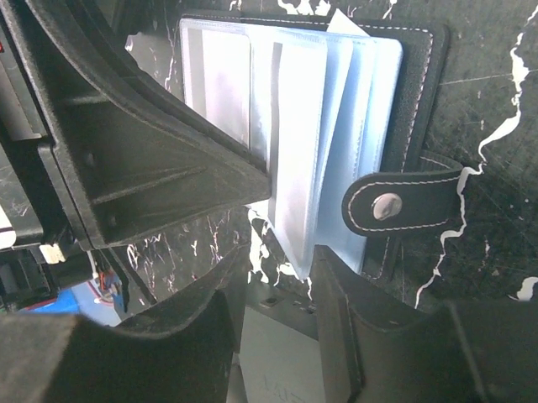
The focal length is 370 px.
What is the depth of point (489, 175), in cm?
11.6
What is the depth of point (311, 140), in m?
0.135
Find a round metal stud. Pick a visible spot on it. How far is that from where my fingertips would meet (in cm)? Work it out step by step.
Where the fingertips would meet: at (280, 252), depth ≈ 14.9 cm
Round metal stud: at (387, 207), depth ≈ 11.2 cm
Ahead = object depth − fingertip depth = 11.2 − 14.9 = -3.7 cm
Right of the fingertips ≈ 3.3 cm
Down from the fingertips ≈ -1.8 cm
Distance = √(ahead² + right² + down²) = √((-3.7)² + 3.3² + (-1.8)²) = 5.3 cm
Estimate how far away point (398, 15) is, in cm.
12.4
